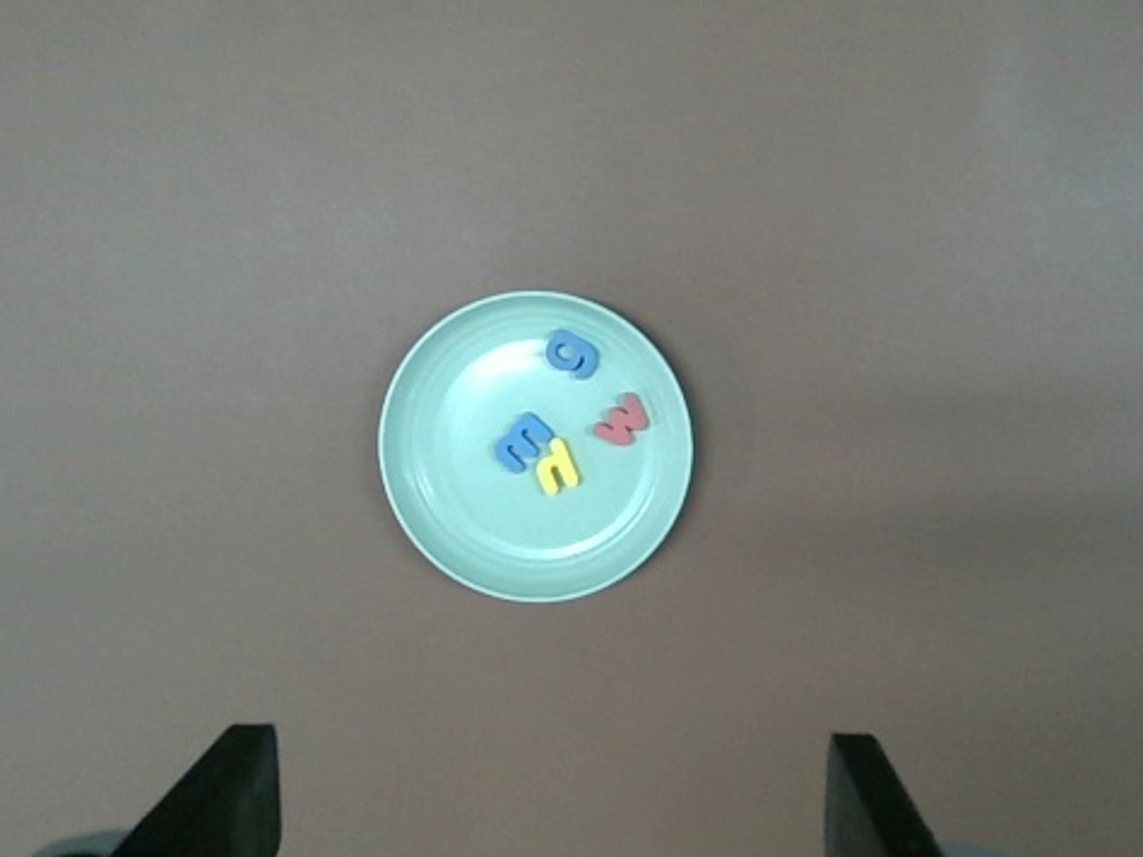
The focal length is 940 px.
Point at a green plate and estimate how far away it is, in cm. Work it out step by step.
Location: (460, 525)
Opposite edges: (378, 447), (691, 447)
Size in pixels = 691 − 378 = 313 px
Physical size ≈ 19.9 cm
Distance from the camera = focal length × physical size ÷ size in pixels = 940 × 19.9 ÷ 313 = 59.8 cm
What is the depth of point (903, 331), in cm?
60.2
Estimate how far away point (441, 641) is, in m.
0.635
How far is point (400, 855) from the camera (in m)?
0.655
